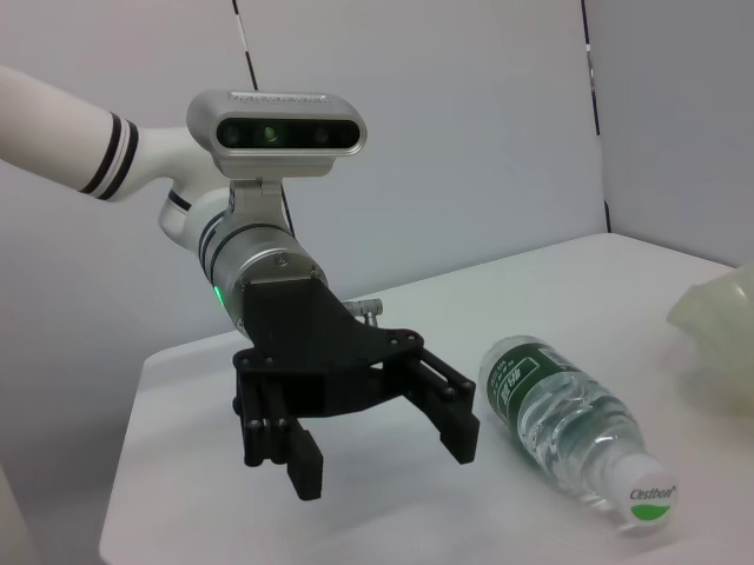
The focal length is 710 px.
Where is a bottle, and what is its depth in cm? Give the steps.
Position in the image: (577, 430)
Edges: (544, 468), (616, 397)
Size in the image = √((616 − 544)² + (468 − 397)²) = 101 px
Actual size ≈ 5.7 cm
Distance from the camera = focal length × actual size ÷ size in the image = 710 × 5.7 ÷ 101 = 40.1 cm
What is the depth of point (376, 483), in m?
0.459
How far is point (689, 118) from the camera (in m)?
0.720
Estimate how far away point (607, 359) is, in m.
0.566
